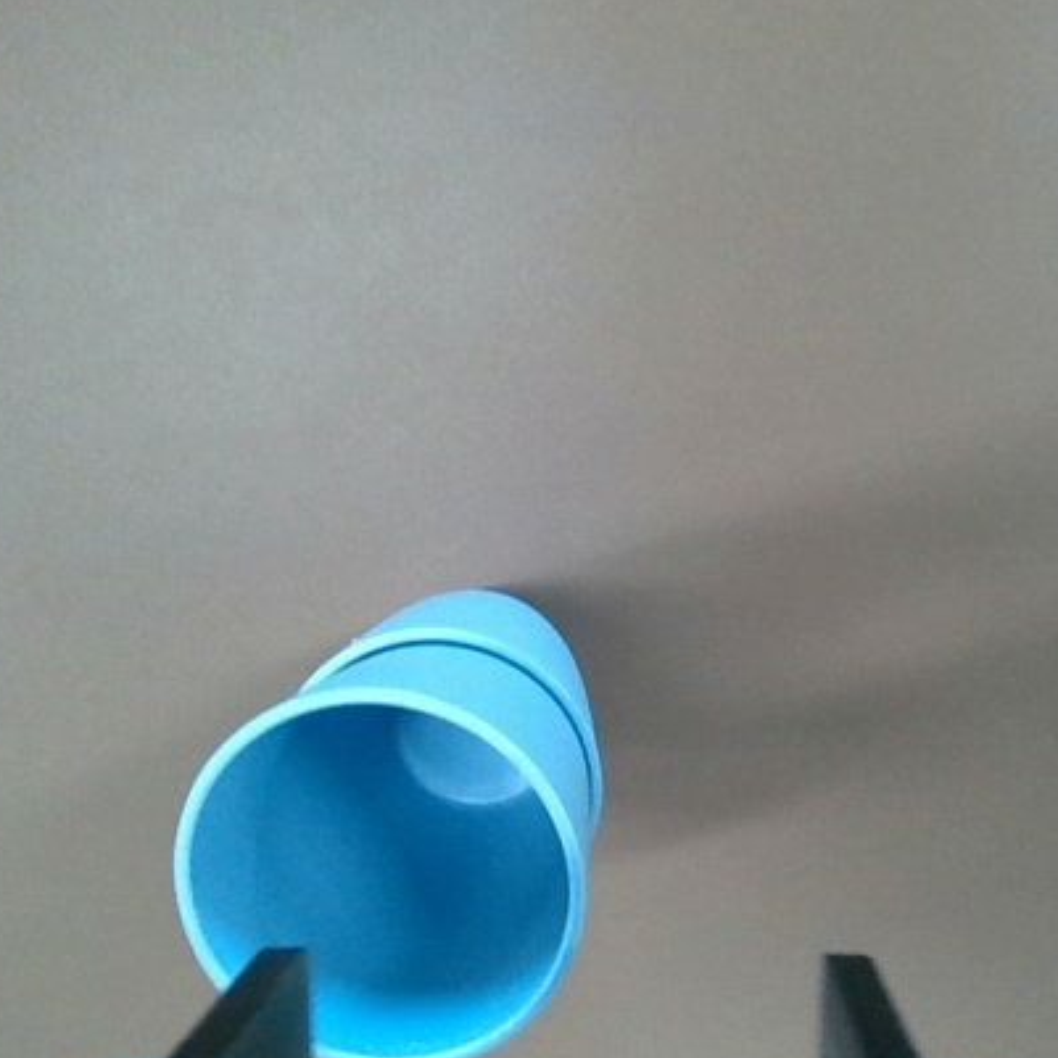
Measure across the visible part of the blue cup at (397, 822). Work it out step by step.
Physical size: about 7.2 cm
Edge pixels: (299, 693), (539, 1008)
Size in pixels = sqrt((539 - 299)^2 + (1008 - 693)^2) = 396 px
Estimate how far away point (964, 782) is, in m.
0.361
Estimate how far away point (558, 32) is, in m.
0.304
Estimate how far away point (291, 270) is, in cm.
31.6
